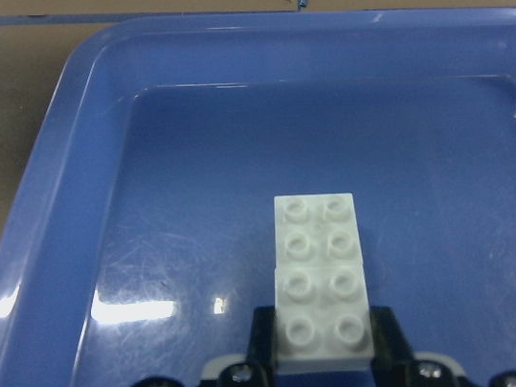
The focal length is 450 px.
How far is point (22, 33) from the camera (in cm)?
28.1
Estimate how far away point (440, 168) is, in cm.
21.6
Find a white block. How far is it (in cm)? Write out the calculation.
Pixel: (319, 271)
Opposite edges: (318, 195), (324, 371)
Size in the image = sqrt((324 - 318)^2 + (371 - 195)^2) = 176 px
True size ≈ 6.6 cm
Depth = focal length * true size / size in the image = 450 * 6.6 / 176 = 16.9 cm
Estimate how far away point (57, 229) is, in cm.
16.4
